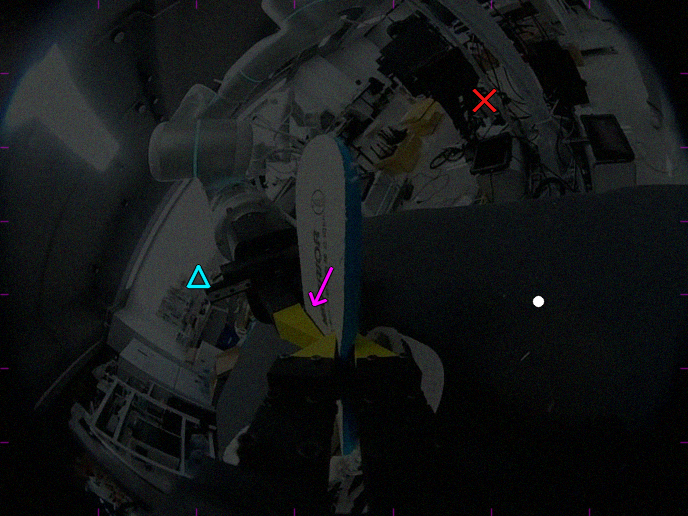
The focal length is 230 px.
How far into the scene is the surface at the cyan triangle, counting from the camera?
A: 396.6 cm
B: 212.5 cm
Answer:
A
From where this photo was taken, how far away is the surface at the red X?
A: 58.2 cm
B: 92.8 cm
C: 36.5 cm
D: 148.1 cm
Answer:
D
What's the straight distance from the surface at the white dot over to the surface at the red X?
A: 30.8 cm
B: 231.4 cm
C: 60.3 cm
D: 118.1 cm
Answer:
B
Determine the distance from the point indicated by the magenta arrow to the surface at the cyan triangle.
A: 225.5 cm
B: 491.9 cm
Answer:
B
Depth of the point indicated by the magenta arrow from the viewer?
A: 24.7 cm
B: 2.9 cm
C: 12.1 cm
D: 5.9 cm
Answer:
C
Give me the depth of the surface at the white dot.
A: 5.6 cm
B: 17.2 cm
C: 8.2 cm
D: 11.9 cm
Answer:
D
